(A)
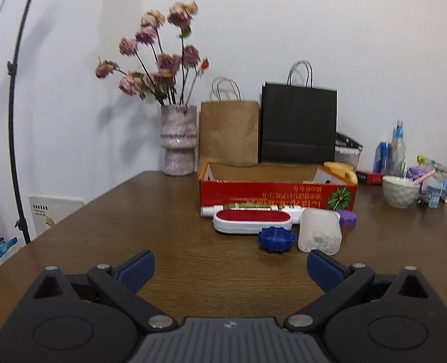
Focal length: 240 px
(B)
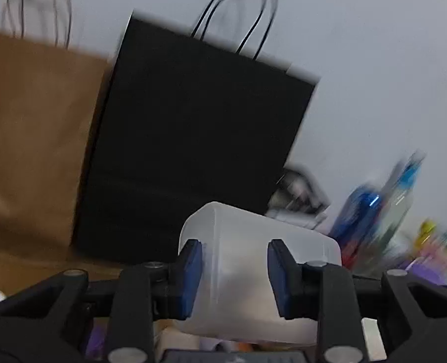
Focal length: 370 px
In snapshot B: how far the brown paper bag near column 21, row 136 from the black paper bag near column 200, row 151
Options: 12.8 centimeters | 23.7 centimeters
23.7 centimeters
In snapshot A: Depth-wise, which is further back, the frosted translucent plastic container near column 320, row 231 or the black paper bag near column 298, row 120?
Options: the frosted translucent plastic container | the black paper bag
the black paper bag
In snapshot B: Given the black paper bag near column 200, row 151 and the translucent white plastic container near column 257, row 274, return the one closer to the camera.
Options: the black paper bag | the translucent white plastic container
the translucent white plastic container
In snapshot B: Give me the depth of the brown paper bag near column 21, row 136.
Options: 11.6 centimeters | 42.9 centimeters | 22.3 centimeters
42.9 centimeters
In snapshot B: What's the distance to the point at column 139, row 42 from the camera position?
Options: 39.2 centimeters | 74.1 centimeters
39.2 centimeters
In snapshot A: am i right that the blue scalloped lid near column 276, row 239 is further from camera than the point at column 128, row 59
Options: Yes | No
No
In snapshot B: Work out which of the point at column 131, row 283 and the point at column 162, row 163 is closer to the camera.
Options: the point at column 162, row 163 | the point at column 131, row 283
the point at column 131, row 283
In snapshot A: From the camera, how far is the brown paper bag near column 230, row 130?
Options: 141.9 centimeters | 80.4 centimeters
80.4 centimeters
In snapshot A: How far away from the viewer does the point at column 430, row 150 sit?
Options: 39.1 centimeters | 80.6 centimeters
80.6 centimeters
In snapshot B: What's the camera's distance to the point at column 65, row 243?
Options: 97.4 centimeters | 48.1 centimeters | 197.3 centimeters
48.1 centimeters
